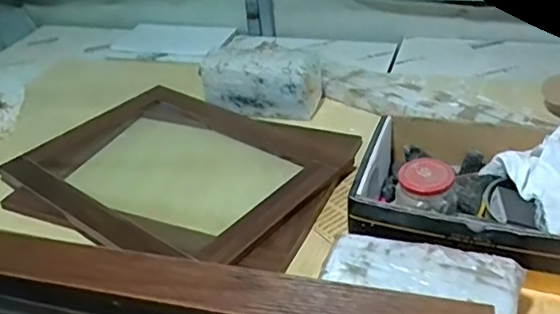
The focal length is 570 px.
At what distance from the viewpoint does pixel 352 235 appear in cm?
69.3

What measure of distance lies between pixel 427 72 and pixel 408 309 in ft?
2.840

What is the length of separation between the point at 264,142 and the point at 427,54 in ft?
1.551

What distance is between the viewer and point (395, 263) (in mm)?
638

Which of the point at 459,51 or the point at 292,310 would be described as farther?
the point at 459,51

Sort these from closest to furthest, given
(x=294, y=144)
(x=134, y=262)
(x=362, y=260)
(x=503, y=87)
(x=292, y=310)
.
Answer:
(x=292, y=310) < (x=134, y=262) < (x=362, y=260) < (x=294, y=144) < (x=503, y=87)

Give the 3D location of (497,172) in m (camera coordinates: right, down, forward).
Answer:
(0.291, 0.021, 0.761)

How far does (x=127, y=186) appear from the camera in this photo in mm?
966

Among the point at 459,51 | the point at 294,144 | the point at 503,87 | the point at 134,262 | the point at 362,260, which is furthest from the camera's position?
the point at 459,51

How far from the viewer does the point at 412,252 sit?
2.136 feet

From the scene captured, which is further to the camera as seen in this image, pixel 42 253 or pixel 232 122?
pixel 232 122

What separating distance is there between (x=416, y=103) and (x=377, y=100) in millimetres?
72

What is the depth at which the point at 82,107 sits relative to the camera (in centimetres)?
112.0

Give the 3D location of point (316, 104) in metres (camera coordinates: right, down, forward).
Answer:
(0.069, -0.100, 1.073)

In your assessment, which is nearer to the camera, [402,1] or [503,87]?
[503,87]

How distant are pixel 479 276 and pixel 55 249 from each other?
0.423 metres

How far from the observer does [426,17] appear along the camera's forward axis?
4.335 feet

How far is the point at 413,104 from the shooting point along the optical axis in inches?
38.59

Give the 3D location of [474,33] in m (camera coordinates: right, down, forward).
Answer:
(0.448, -0.286, 1.309)

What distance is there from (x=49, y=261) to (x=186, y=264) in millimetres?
116

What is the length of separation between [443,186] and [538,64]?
0.652 metres

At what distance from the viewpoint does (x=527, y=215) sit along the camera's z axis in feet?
2.311

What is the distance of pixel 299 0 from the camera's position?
4.511 ft
